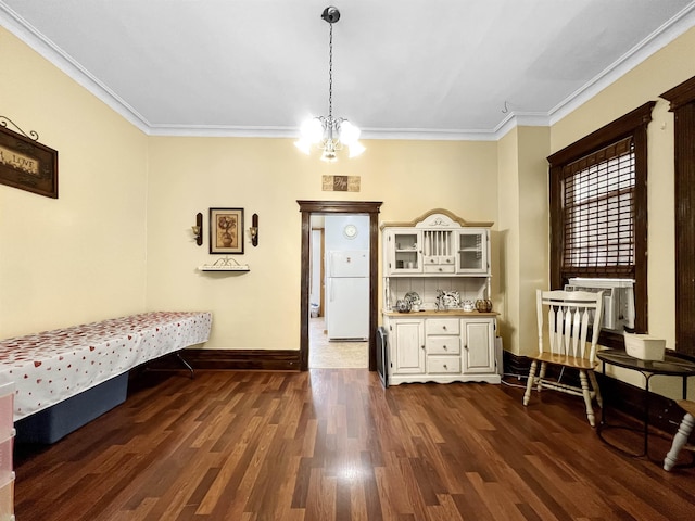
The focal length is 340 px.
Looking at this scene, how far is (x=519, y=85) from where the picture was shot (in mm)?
3244

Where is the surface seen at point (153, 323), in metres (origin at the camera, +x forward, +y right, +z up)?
(3.28, -1.89, -0.62)

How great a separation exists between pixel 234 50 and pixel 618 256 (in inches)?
147

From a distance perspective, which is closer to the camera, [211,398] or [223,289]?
[211,398]

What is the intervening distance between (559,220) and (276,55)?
3335 millimetres

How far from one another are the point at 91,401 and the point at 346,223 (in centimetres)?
468

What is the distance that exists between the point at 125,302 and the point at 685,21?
5.51 m

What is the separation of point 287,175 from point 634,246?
361 cm

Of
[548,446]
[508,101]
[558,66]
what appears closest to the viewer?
[548,446]

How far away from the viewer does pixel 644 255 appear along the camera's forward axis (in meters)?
2.72

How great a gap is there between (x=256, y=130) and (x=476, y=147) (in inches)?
110

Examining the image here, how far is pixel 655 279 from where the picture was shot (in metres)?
2.64

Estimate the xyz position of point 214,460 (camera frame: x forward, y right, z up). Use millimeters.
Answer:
(2207, -874, -1316)

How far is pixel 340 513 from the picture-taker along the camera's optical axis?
5.65ft

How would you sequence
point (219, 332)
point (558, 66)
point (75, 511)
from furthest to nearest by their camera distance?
1. point (219, 332)
2. point (558, 66)
3. point (75, 511)

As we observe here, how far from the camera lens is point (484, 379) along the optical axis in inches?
147

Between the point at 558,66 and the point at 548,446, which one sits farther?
the point at 558,66

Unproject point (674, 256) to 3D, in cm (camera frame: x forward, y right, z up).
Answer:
(248, 242, 3)

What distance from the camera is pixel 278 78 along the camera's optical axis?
10.2 ft

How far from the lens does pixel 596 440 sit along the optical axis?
2.47 metres

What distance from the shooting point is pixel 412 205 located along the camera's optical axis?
14.1 ft

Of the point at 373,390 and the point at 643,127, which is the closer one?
the point at 643,127

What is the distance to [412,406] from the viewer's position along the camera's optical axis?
311 centimetres
